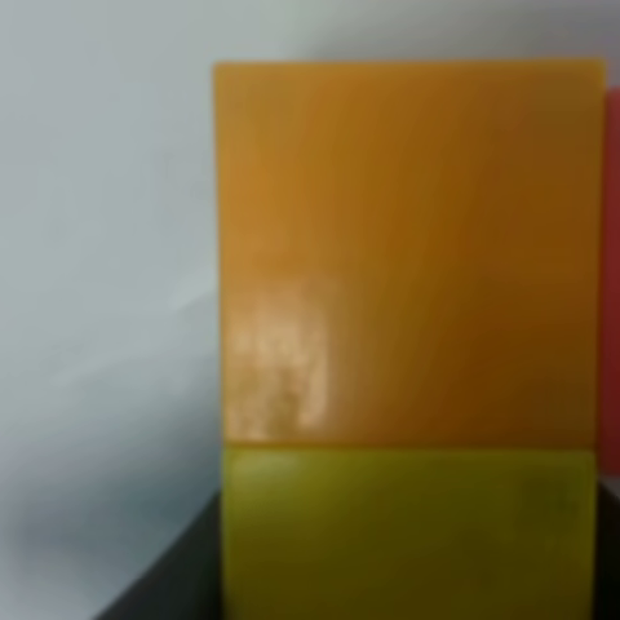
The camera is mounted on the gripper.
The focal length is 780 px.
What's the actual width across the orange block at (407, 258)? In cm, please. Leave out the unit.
4.5
